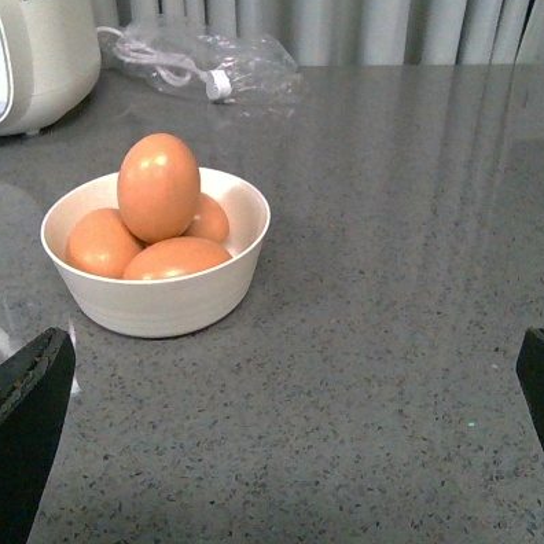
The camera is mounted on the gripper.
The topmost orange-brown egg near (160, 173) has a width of 41 mm.
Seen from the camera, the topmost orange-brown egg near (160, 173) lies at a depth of 263 mm.
